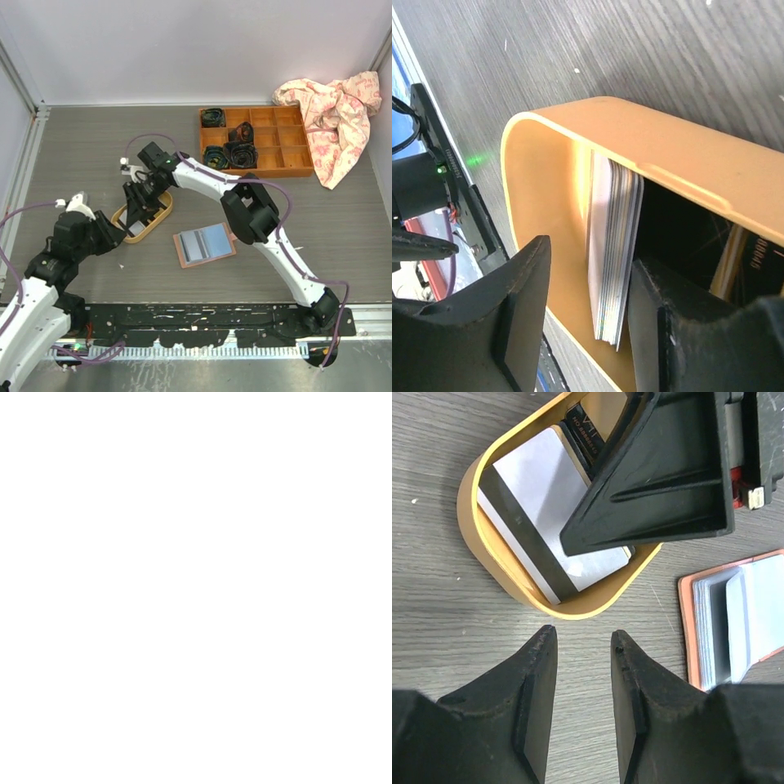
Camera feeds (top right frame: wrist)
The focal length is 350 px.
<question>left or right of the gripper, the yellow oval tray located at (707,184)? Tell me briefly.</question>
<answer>Going by the photo, right.</answer>
